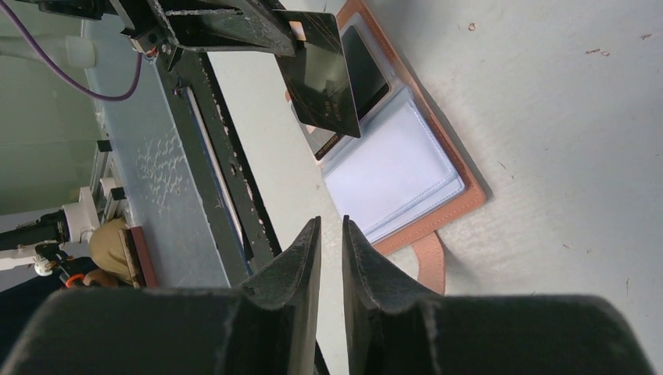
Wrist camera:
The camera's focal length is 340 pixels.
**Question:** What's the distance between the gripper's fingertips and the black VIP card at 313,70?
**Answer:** 9.7 centimeters

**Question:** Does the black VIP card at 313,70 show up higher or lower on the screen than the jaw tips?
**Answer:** higher

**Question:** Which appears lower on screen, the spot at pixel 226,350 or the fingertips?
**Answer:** the spot at pixel 226,350

